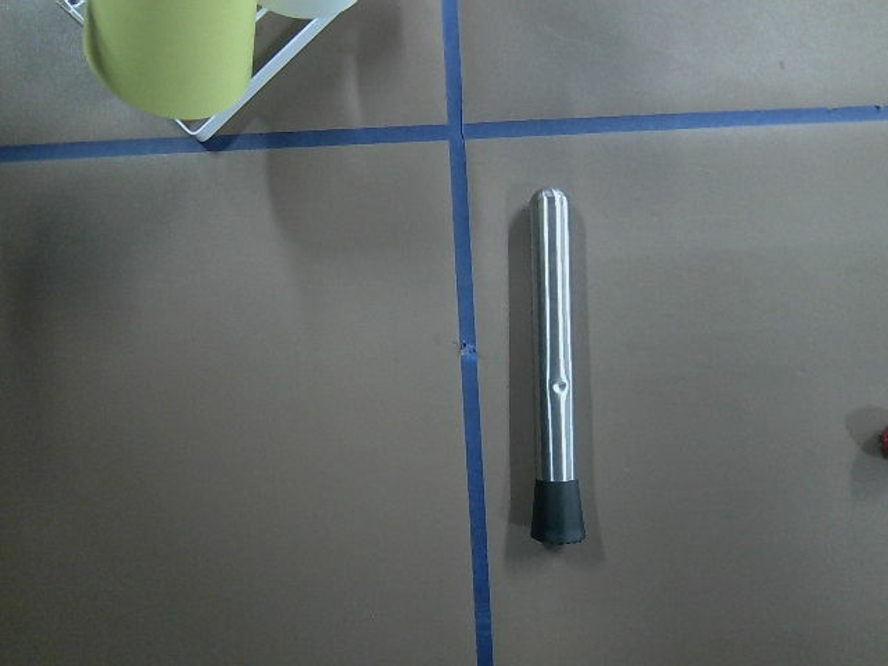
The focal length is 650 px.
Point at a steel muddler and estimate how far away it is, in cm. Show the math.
Position in the image: (557, 375)
Edge pixels: (557, 189), (558, 545)
Size in the image = √((558 − 557)² + (545 − 189)²) = 356 px
True size ≈ 20.6 cm
Distance = focal length × true size / size in the image = 650 × 20.6 / 356 = 37.6 cm
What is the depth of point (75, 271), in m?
0.387
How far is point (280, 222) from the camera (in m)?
0.391
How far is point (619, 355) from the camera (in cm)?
39.7
